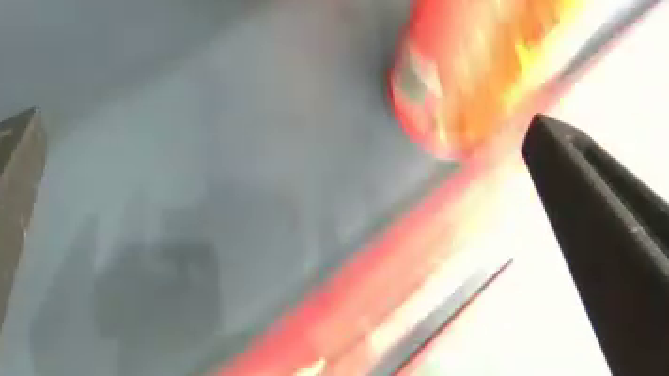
Find the real distance, not the image one, between point (128,62) and point (436,72). (Unit: millimeters) Answer: 169
Distance of point (279,290) relative to point (575,96)? (Unit: millimeters) Answer: 190
How far into the scene is point (504,98), counting from the camera? (Unit: millimeters) Answer: 292
Out of point (279,290) and point (575,96), which one is the farther away? Answer: point (575,96)
200 millimeters — is point (497,59) closer than that to the camera? Reply YES or NO. Answer: NO
Distance of point (436,72) from the lens? (Unit: millimeters) Answer: 293
